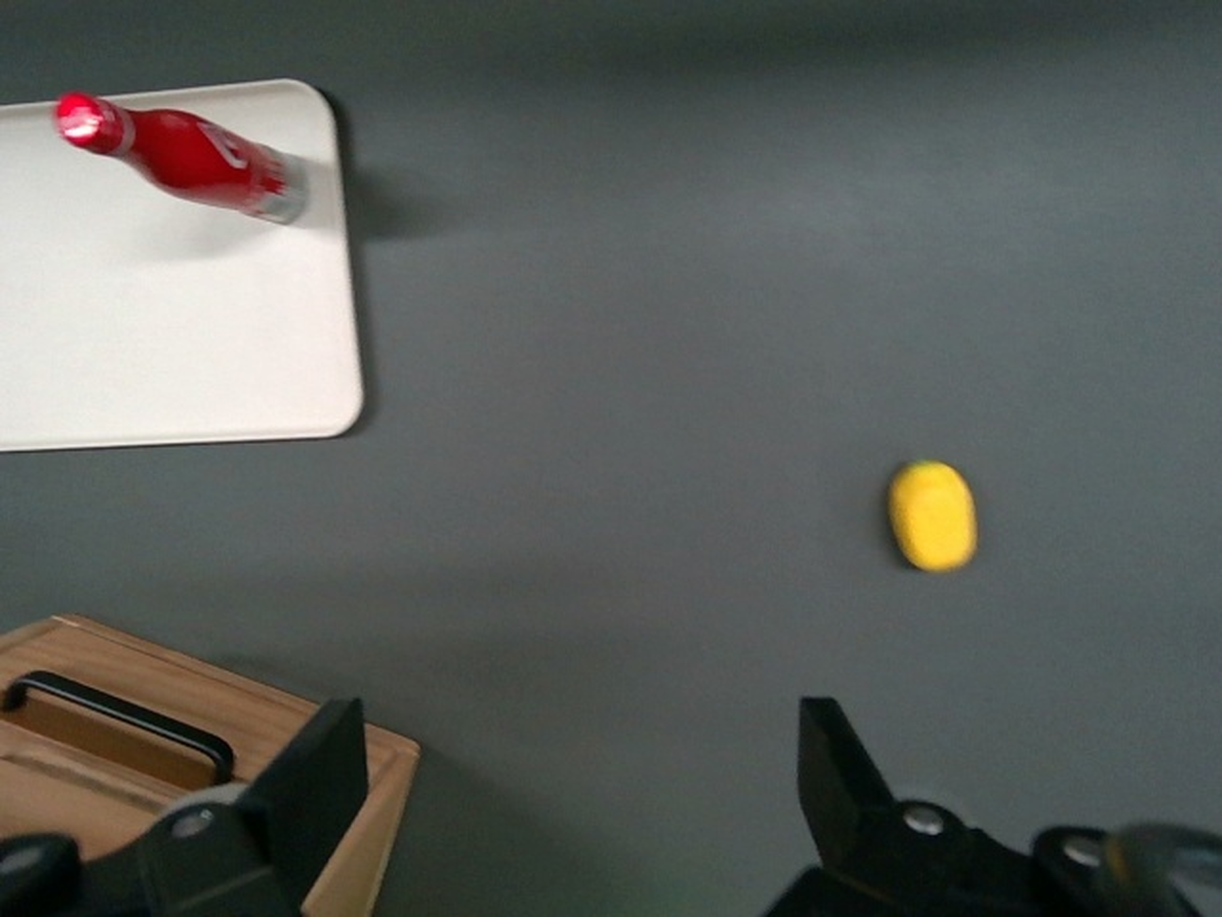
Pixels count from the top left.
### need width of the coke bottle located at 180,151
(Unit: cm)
4.9 centimetres

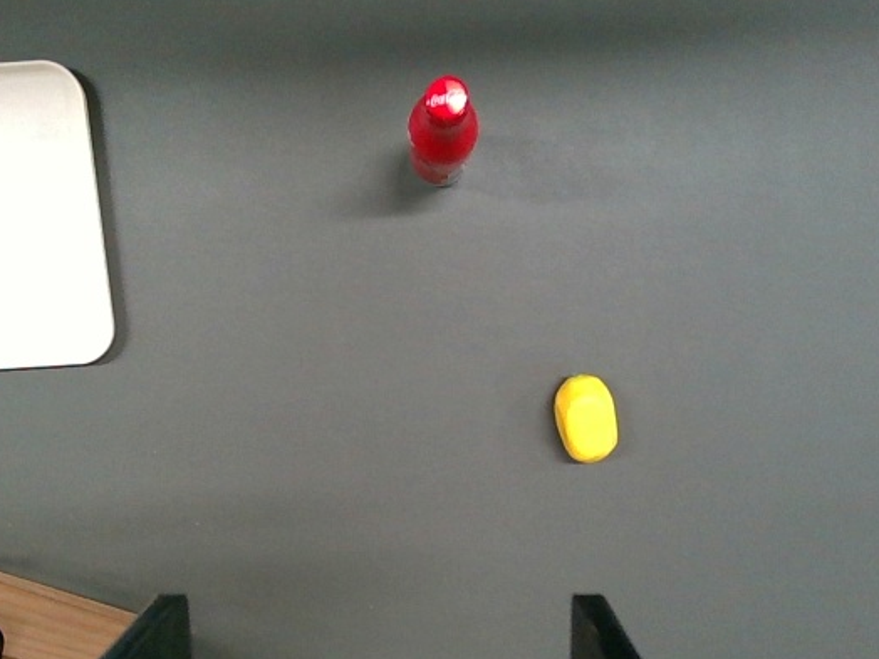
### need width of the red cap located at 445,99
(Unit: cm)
2.9 centimetres

